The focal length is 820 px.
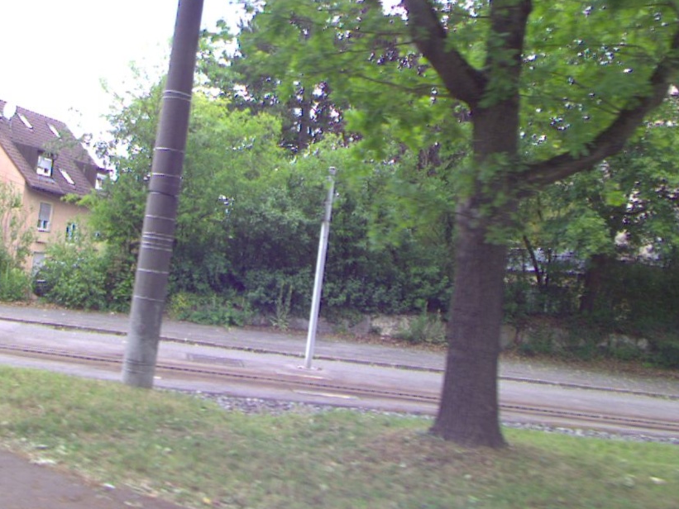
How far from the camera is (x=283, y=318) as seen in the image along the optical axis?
879 inches

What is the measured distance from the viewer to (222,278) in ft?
73.4

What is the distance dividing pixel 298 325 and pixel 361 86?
15.2m

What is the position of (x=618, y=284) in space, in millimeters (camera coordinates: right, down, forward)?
(7996, 872, 25776)

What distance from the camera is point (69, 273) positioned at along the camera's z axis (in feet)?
67.4

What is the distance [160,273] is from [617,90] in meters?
4.35

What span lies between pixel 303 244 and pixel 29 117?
121 feet

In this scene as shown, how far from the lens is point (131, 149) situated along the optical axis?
69.2ft

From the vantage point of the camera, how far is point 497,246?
694 cm

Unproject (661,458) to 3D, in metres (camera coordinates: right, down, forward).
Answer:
(3.05, 1.90, 8.55)

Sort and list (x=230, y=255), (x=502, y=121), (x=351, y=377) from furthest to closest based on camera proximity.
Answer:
(x=230, y=255)
(x=351, y=377)
(x=502, y=121)

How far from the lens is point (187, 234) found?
21.7 meters

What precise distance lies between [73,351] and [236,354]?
4383mm

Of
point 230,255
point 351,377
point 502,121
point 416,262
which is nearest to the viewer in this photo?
point 502,121

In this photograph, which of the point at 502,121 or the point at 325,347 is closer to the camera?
the point at 502,121

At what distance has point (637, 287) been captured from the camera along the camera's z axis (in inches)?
1034

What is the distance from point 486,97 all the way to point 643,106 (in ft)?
4.14

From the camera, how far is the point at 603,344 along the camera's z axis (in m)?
25.6

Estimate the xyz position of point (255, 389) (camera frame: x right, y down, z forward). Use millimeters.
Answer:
(-1076, 1632, 10190)

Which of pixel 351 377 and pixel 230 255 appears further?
pixel 230 255

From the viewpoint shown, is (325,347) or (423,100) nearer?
(423,100)

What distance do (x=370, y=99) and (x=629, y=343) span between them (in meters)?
20.4

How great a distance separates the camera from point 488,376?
7010mm
